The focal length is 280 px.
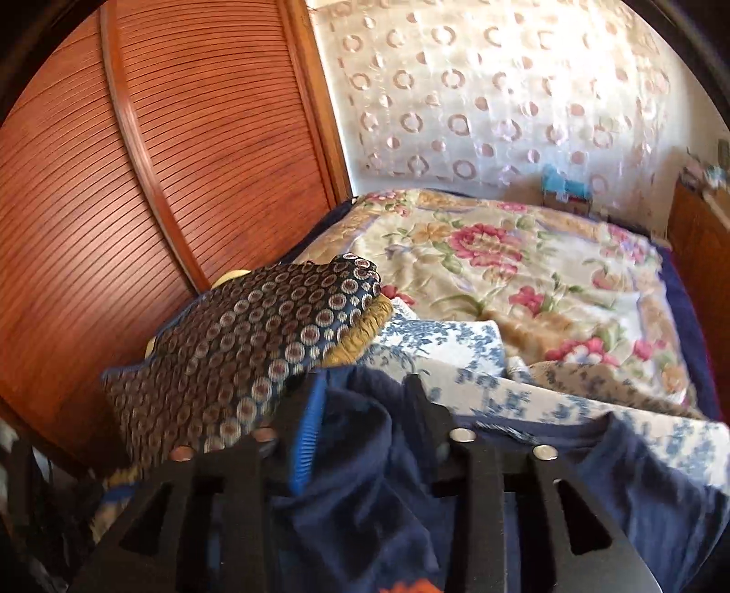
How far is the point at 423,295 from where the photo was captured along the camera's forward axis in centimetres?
64.8

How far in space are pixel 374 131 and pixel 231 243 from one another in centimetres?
139.4

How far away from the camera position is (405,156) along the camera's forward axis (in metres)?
1.705

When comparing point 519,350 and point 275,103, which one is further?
point 275,103

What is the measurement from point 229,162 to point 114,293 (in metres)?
0.541

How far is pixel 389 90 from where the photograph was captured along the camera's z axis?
1427mm

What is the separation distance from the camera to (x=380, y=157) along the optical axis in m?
1.803

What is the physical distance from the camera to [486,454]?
6.6 cm

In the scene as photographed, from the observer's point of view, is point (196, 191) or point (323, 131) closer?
point (196, 191)

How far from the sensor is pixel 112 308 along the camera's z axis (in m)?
0.574

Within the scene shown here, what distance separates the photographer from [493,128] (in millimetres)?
1295

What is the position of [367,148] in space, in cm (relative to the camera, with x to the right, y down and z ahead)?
(4.9, -119.9, 180.0)

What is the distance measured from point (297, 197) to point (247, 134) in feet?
1.157

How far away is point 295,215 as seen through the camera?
111.4cm

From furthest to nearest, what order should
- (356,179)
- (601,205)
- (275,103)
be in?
(356,179) → (601,205) → (275,103)

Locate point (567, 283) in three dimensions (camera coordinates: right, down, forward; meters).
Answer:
(0.545, -0.097, 0.630)

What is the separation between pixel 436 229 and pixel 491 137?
3.338ft
